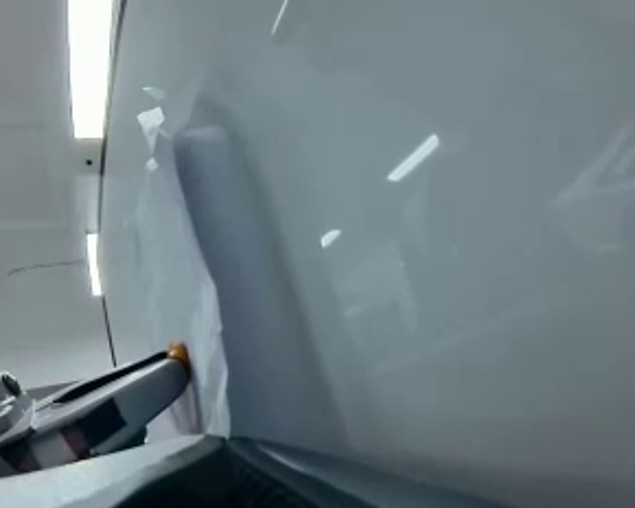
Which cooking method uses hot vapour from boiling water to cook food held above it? steaming
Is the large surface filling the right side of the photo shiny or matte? The surface is shiny, with visible reflections.
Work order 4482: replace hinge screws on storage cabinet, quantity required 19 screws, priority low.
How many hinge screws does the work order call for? 19 screws
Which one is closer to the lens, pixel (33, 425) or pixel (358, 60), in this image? pixel (358, 60)
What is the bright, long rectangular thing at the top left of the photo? a ceiling light
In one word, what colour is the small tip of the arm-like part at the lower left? orange
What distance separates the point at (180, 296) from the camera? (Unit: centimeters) 20.5 cm
